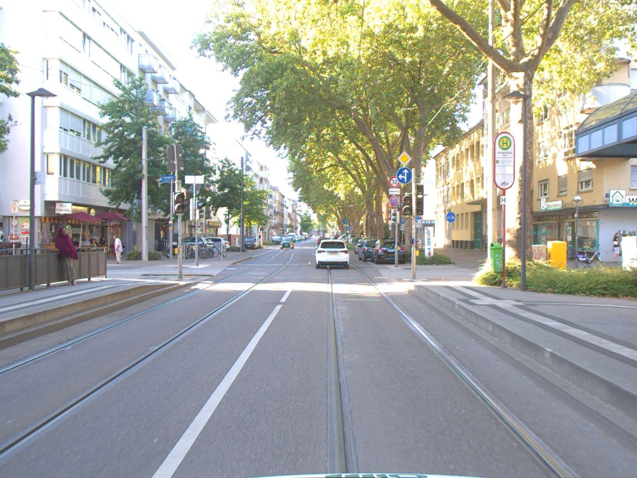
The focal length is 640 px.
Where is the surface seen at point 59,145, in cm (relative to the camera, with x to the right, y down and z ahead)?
(-1546, -531, 3899)

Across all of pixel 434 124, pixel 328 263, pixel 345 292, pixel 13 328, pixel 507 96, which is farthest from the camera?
pixel 434 124

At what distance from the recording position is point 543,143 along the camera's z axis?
47.5 metres

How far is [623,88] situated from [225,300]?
1163 inches

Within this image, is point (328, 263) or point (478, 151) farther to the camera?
point (478, 151)

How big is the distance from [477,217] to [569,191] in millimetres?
26454

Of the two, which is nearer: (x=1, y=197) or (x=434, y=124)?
(x=434, y=124)

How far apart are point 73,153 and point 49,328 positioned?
1308 inches

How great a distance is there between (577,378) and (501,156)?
10625 mm

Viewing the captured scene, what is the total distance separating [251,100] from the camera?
41.7m

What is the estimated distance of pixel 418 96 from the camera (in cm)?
3409

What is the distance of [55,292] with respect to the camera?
50.8ft

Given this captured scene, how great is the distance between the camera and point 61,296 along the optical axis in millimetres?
14137

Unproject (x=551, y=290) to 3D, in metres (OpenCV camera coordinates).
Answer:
(5.49, 1.17, 14.97)

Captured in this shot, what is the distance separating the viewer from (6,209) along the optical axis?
3844 cm

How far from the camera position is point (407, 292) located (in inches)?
704

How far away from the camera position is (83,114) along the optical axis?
140ft

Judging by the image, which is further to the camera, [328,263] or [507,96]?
[328,263]

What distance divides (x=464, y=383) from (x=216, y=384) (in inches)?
105

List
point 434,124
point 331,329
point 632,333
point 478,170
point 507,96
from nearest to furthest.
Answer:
point 632,333
point 331,329
point 507,96
point 434,124
point 478,170

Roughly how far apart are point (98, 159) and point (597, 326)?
37.8m

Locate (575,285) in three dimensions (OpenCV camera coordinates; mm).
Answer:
(6046, 1043, 14909)

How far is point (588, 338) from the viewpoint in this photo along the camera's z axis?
7674 mm
